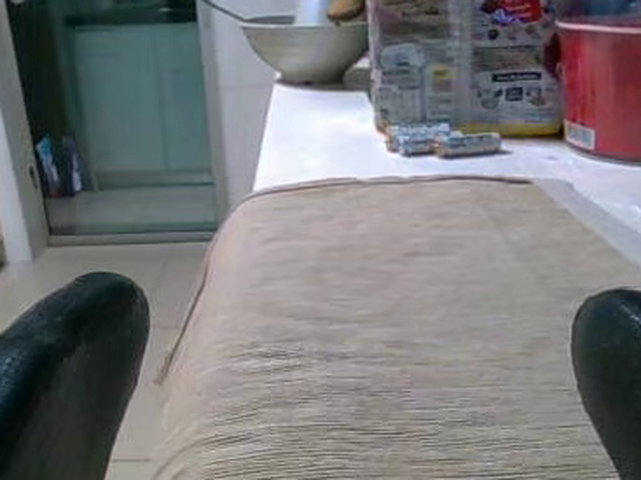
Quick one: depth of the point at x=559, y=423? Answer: 8.0 in
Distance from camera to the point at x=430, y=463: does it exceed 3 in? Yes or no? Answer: Yes
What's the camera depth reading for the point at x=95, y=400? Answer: 3.3 in
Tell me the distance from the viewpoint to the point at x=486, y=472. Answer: 7.2 in
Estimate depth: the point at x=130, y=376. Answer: 3.9 in
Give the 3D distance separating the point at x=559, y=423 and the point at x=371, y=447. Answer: 2.2 in
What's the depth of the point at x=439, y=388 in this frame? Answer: 8.6 in
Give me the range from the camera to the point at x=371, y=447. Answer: 7.6 in
